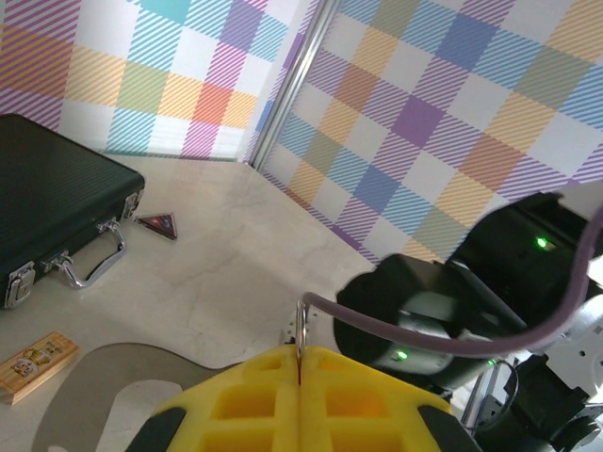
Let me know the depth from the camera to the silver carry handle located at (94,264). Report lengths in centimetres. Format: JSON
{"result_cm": 42.7}
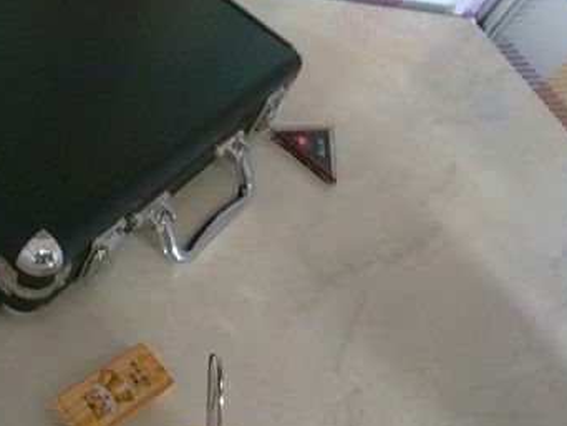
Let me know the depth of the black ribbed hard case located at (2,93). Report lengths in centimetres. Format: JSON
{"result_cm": 33.1}
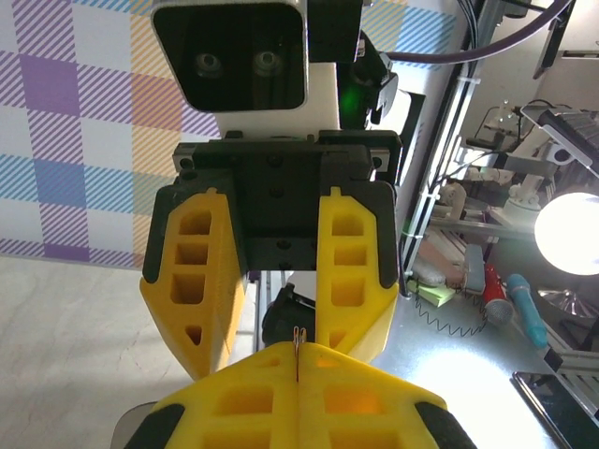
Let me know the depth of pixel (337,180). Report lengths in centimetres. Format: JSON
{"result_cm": 13.3}
